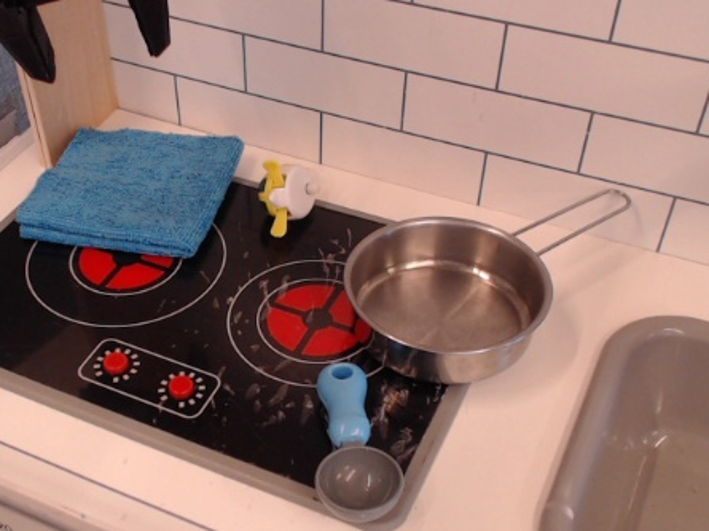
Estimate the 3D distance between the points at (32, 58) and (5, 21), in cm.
2.4
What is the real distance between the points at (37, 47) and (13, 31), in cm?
1.7
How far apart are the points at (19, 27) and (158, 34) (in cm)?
6.2
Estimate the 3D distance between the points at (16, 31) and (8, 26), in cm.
0.4
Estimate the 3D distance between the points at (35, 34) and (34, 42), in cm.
1.0
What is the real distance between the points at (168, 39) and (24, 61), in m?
0.067
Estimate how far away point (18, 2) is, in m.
0.433
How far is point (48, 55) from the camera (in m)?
0.470
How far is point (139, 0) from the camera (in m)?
0.433
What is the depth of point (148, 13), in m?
0.440
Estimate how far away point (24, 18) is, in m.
0.438
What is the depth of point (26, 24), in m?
0.438
